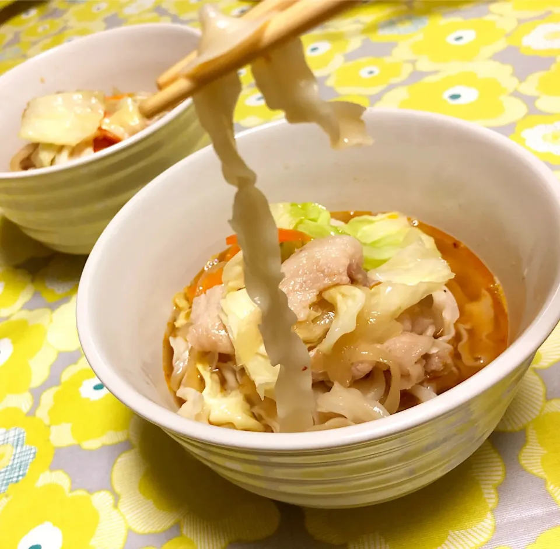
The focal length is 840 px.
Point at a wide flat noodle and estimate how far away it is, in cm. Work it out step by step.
Position in the image: (257, 251)
Endpoints: (207, 21), (304, 429)
Apparent size = √((304 − 207)² + (429 − 21)²) = 419 px
Real size ≈ 11.7 cm
Distance from the camera = focal length × real size / apparent size = 840 × 11.7 / 419 = 23.5 cm
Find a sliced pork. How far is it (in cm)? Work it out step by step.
Position in the image: (321, 271)
Endpoints: (287, 295), (359, 243)
Apparent size = √((359 − 287)² + (295 − 243)²) = 89 px
Real size ≈ 3.1 cm
Distance from the camera = focal length × real size / apparent size = 840 × 3.1 / 89 = 29.3 cm
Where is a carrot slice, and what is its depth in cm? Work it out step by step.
Position in the image: (281, 236)
Endpoints: (226, 239), (308, 235)
Apparent size = √((308 − 226)² + (239 − 235)²) = 82 px
Real size ≈ 3.1 cm
Distance from the camera = focal length × real size / apparent size = 840 × 3.1 / 82 = 31.8 cm
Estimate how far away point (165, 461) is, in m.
0.303
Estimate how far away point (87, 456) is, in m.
0.316
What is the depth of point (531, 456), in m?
0.280
